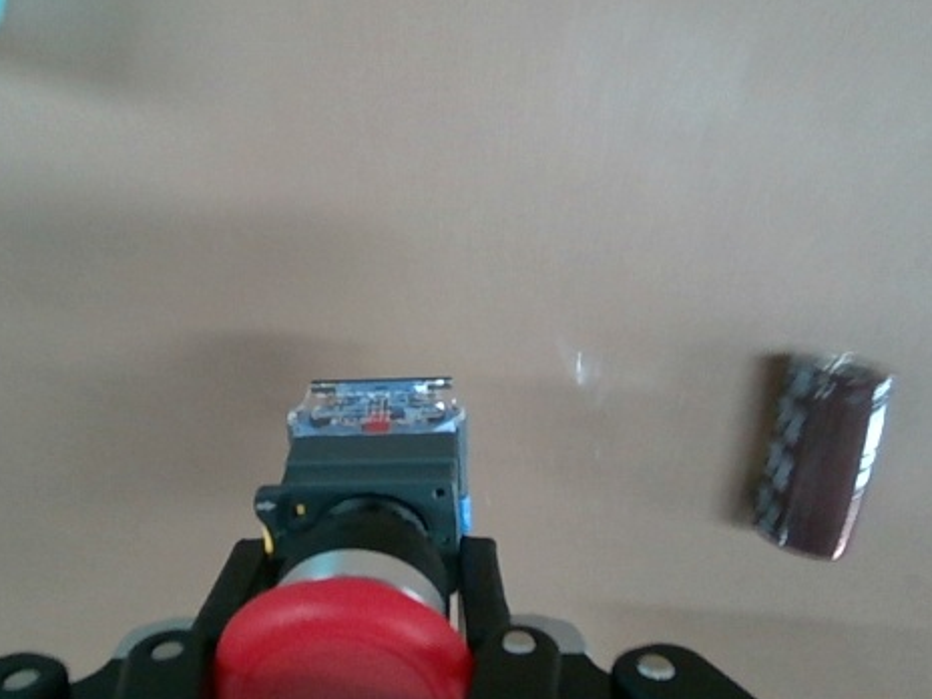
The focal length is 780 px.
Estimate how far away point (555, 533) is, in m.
0.272
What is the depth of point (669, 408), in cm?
26.6
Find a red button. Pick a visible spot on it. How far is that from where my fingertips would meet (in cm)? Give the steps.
Where the fingertips would meet: at (365, 584), depth ≈ 16.4 cm
Red button: at (338, 671), depth ≈ 11.0 cm
Ahead = object depth − fingertip depth = 11.0 − 16.4 = -5.4 cm
Right of the fingertips ≈ 0.0 cm
Down from the fingertips ≈ -0.8 cm
Straight-line distance = √(ahead² + right² + down²) = √((-5.4)² + 0.0² + (-0.8)²) = 5.5 cm
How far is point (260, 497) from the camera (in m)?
0.146
